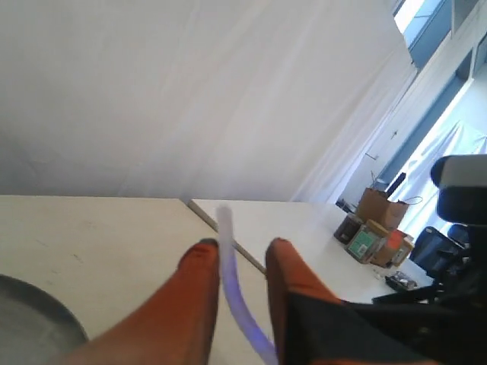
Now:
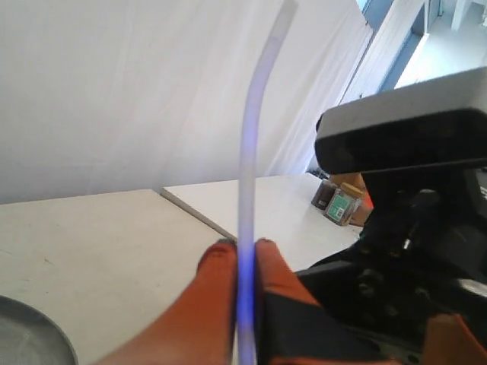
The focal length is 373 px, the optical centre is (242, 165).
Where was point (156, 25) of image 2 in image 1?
[207, 44]
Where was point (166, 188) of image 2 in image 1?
[194, 200]
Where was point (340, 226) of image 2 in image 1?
[361, 264]
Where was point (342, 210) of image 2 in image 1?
[365, 247]
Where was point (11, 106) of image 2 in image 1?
[64, 105]
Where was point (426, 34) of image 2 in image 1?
[471, 79]
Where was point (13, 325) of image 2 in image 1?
[38, 315]
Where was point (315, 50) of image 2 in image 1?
[356, 83]
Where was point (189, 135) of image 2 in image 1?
[222, 151]
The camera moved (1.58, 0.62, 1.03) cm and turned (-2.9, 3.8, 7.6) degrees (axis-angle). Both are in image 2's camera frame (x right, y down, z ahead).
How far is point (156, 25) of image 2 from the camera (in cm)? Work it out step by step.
Match in image 1: (207, 44)
Lens distortion: small
Corrected for the turn = (207, 44) rotated by (2.9, -3.8, -7.6) degrees = (164, 29)
Disparity in x = 164 - 156 = 8 px, too small to triangulate
Estimated depth ≈ 101.0 cm
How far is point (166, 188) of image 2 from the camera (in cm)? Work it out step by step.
Match in image 1: (194, 200)
Lens distortion: small
Corrected for the turn = (194, 200) rotated by (2.9, -3.8, -7.6) degrees = (173, 189)
Disparity in x = 173 - 166 = 7 px, too small to triangulate
Estimated depth ≈ 119.3 cm
